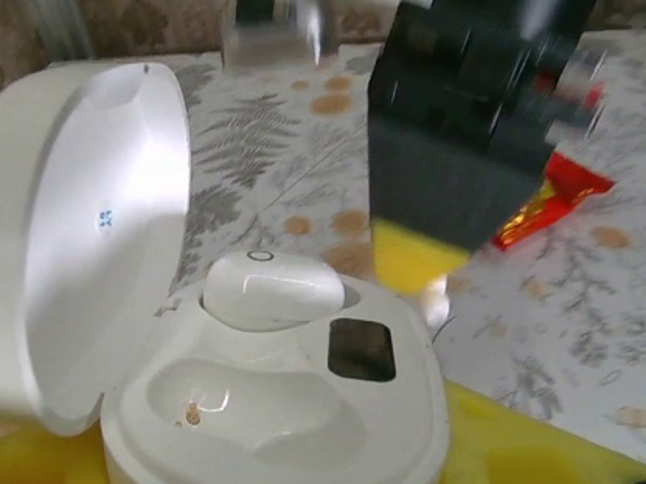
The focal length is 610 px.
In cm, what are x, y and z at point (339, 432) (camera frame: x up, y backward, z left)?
(-2.0, -6.5, -0.2)

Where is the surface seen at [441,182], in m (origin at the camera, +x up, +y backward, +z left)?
(0.020, -0.199, -0.038)

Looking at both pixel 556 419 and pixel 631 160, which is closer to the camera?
pixel 556 419

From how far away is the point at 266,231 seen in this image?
43.8 cm

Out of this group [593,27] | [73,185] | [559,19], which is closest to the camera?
[73,185]

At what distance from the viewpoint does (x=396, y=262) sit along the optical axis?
216 mm

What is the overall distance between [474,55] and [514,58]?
11 mm

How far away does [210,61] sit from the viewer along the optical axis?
2.245 feet

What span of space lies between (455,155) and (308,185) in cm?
28.4

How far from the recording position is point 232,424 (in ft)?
0.22

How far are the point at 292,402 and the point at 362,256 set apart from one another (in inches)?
13.32

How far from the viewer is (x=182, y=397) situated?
6.9 cm

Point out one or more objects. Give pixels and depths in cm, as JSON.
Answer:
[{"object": "white charging case", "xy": [281, 432], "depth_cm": 6.6}]

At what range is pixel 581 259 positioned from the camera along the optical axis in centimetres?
38.2

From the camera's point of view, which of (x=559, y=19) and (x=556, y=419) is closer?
(x=559, y=19)

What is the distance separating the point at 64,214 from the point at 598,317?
33.7 centimetres

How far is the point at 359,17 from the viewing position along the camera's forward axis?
2.288 feet

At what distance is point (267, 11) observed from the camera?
0.661 feet
